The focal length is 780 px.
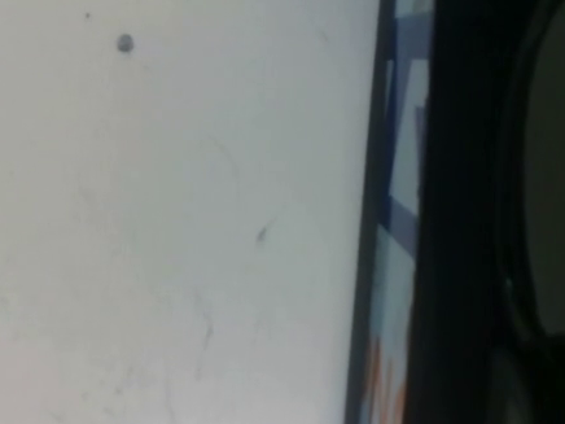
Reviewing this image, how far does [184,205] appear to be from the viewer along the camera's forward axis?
6.34 inches

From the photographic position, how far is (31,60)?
6.19 inches

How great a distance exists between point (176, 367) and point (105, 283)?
23mm

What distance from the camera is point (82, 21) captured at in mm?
156

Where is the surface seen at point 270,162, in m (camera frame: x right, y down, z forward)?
(-0.002, -0.010, 0.159)

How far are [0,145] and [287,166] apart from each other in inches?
2.25

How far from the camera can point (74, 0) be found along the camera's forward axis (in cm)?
15.5

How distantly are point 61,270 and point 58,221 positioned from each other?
10mm

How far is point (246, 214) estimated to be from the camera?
161 millimetres

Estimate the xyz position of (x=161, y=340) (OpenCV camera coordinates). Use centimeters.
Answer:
(-2.5, 2.7, 16.4)

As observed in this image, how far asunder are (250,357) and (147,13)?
72mm

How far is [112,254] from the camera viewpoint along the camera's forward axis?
16.3cm

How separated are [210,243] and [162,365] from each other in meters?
0.03

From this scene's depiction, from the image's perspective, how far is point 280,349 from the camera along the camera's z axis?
164mm

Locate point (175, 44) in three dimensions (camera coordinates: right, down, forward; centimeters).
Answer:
(-2.1, -3.3, 15.6)

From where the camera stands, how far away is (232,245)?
161mm

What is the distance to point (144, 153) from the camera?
0.525 ft
